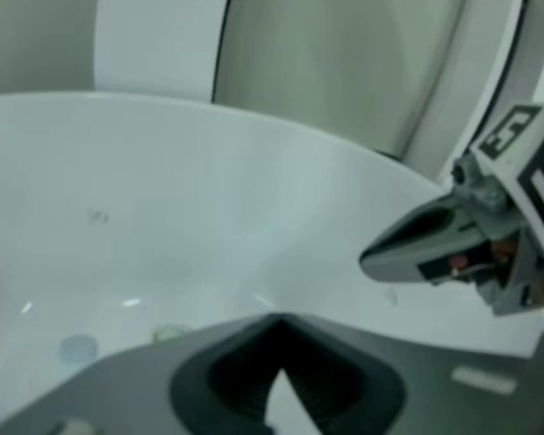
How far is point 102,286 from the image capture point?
13.40 inches

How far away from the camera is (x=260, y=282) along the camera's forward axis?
1.579ft

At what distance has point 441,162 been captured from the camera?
0.577 m

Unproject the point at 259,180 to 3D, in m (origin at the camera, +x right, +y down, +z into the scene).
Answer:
(-0.023, -0.069, 0.359)

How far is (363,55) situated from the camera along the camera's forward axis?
43.3 cm

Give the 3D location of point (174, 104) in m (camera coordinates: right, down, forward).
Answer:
(-0.143, -0.165, 0.246)

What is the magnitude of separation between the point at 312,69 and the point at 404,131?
0.473 meters

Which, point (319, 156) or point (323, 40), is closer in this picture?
point (319, 156)

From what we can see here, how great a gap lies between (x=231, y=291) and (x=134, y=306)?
0.773 ft

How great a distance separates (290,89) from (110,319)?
2.337ft

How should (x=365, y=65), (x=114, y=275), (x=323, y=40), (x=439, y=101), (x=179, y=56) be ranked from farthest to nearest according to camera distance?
(x=439, y=101), (x=365, y=65), (x=323, y=40), (x=114, y=275), (x=179, y=56)

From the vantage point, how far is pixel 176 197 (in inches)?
12.76

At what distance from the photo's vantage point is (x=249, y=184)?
14.10 inches

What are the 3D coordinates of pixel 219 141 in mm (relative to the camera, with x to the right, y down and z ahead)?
(-84, -121, 296)

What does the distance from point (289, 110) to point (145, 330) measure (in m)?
0.659

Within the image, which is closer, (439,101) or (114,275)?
(114,275)

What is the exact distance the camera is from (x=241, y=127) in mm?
296

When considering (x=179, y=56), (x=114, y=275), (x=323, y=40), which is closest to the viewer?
(x=179, y=56)

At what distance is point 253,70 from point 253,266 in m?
0.486

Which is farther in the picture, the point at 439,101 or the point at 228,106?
the point at 439,101

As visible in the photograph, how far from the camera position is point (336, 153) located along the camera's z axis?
1.118 ft

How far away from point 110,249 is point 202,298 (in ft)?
0.788

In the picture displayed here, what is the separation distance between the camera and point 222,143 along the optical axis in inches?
11.76
